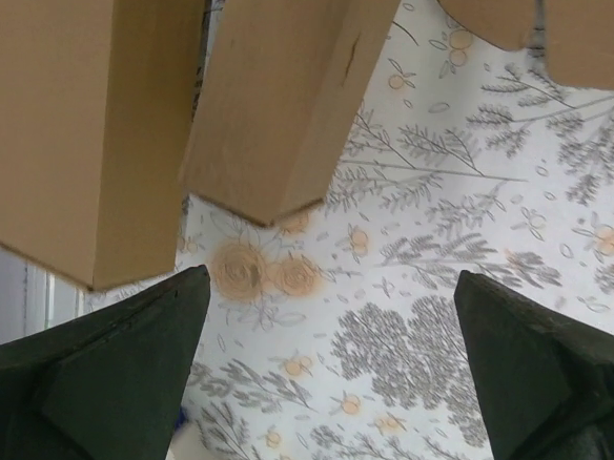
How far away does the surface at (493, 372) sit from the point where this was shot? Spell it out.

eleven centimetres

Give the depth of the surface at (158, 110) relative to the camera. Spell it out.

twenty-six centimetres

Distance from camera to the surface at (572, 322): does it exceed 5 centimetres?

yes

Is the surface at (456, 391) nearer the camera than the surface at (498, 439) is?

no

